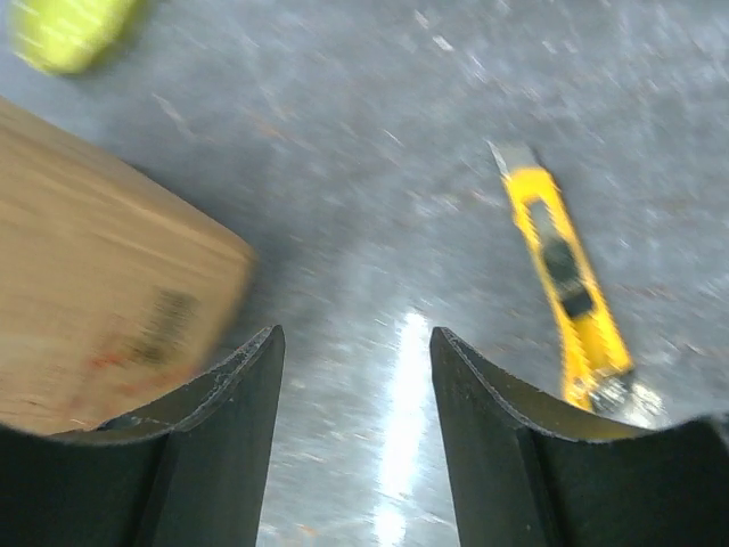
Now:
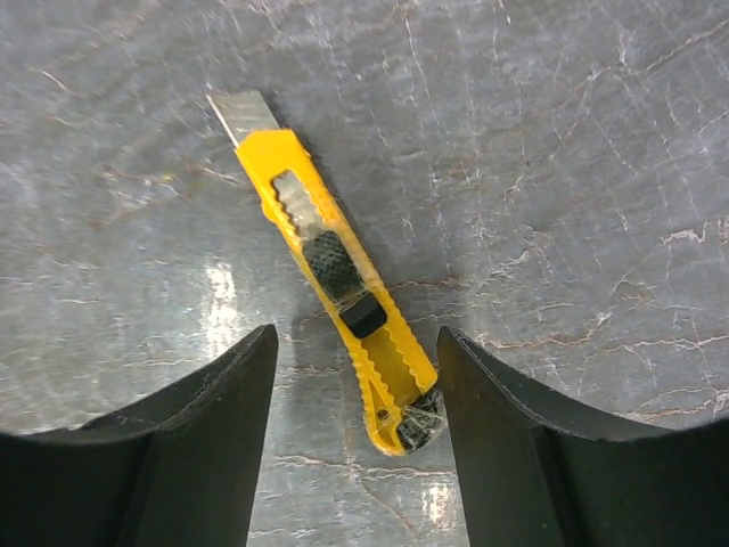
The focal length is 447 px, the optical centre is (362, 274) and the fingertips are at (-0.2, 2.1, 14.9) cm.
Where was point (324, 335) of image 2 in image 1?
[543, 315]
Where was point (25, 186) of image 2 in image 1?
[362, 197]
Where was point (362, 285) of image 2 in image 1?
[582, 283]
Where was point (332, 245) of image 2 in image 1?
[562, 252]
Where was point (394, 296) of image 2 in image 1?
[605, 296]
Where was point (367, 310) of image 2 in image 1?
[583, 302]
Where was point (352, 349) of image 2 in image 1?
[565, 329]
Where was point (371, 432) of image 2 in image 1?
[567, 392]
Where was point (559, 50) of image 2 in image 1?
out of view
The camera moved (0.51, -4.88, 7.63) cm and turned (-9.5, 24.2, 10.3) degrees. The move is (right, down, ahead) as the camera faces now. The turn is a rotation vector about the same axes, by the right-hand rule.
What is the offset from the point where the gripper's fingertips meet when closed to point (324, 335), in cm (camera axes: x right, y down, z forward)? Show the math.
Same point in image 1: (543, 315)
Lens distortion: small
Corrected for the turn = (543, 315) rotated by (9.5, -24.2, -10.3) degrees = (343, 225)
Parallax in y = 225 - 335 = -110 px
Pixels from centre = 225 - 274 = -49 px
Depth = (focal length * move down - pixels from centre * move ahead) / parallax = (447 * (-4.88) - (-49) * 7.63) / (-110) = (-2181.36 - (-373.87)) / (-110) = -1807.49 / (-110) = 16.4 cm
Right of the camera = (x - centre x) * depth / focal length = (324 - 362) * 16.4 / 447 = -1.4 cm
Down from the camera = (y - centre y) * depth / focal length = (335 - 274) * 16.4 / 447 = 2.2 cm
From the fingertips = (right, down, depth) - fingertips = (-1.4, 2.2, 16.4) - (-0.2, 2.1, 14.9) = (-1.2, 0.1, 1.5) cm
Between the fingers? maybe
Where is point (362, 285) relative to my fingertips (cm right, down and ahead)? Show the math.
Same point in image 1: (582, 283)
Lens distortion: small
Corrected for the turn = (582, 283) rotated by (9.5, -24.2, -10.3) degrees = (372, 191)
Parallax in y = 191 - 285 = -94 px
Pixels from centre = 191 - 274 = -83 px
Depth = (focal length * move down - pixels from centre * move ahead) / parallax = (447 * (-4.88) - (-83) * 7.63) / (-94) = (-2181.36 - (-633.29)) / (-94) = -1548.07 / (-94) = 16.5 cm
Right of the camera = (x - centre x) * depth / focal length = (362 - 362) * 16.5 / 447 = 0.0 cm
Down from the camera = (y - centre y) * depth / focal length = (285 - 274) * 16.5 / 447 = 0.4 cm
From the fingertips = (right, down, depth) - fingertips = (0.0, 0.4, 16.5) - (-0.2, 2.1, 14.9) = (0.2, -1.7, 1.6) cm
Between the fingers? no
